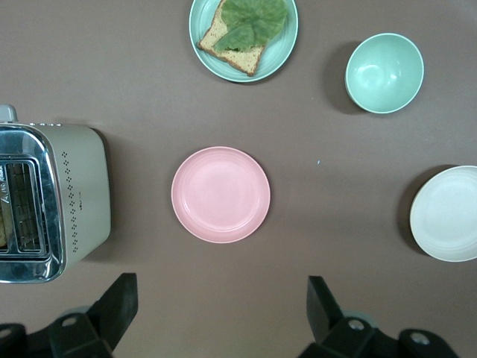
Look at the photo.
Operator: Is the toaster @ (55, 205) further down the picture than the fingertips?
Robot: no
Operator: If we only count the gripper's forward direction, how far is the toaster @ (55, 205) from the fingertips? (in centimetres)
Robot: 27.7 centimetres
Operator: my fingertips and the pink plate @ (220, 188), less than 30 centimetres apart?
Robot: no
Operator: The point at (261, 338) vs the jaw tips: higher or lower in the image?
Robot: lower
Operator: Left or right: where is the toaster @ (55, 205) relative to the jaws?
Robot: left
